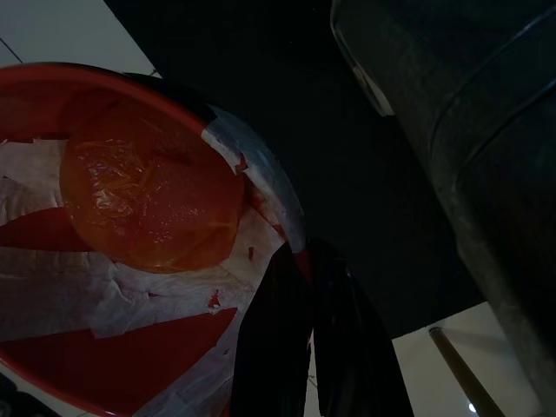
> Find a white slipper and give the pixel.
This image doesn't seem to have a white slipper in it.
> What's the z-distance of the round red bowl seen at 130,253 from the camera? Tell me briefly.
Somewhere near 5.5 inches.
